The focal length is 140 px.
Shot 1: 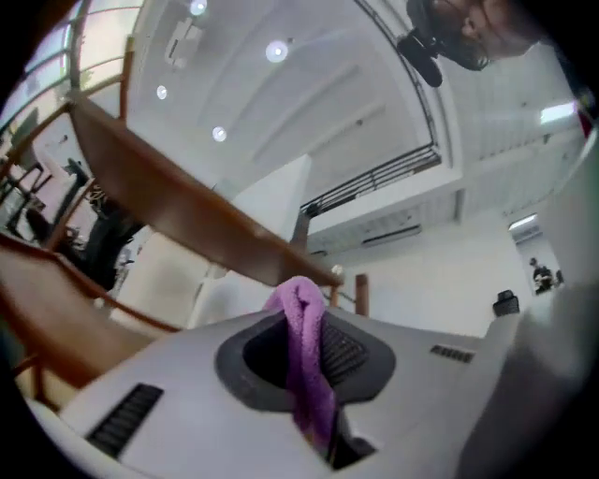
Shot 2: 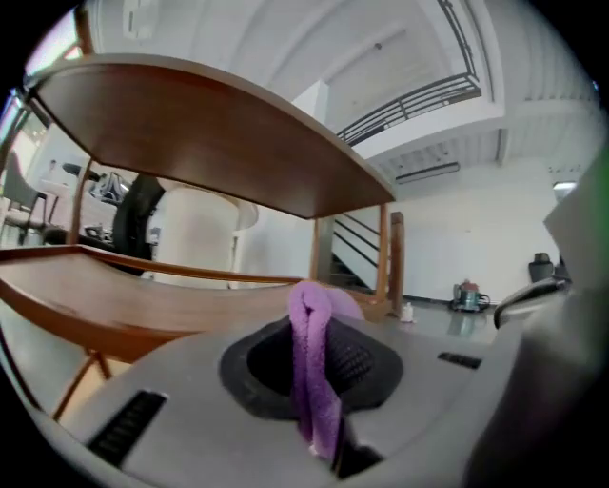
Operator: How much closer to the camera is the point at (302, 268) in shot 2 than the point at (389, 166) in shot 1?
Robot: 191.2 centimeters.
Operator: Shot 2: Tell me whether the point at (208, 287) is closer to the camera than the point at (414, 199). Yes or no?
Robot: Yes.
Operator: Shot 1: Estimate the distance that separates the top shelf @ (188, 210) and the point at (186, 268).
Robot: 39.5 centimeters.
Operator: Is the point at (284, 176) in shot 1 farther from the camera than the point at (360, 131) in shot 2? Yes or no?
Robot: No.
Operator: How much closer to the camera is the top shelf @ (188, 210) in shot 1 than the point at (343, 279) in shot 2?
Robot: 150.8 centimeters.
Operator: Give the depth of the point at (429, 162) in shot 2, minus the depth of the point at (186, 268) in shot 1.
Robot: 139.8 centimeters.
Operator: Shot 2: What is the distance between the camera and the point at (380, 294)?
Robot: 25.0 centimeters.
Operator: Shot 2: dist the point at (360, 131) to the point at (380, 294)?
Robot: 327.7 centimeters.
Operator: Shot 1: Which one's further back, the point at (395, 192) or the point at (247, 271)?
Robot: The point at (395, 192).
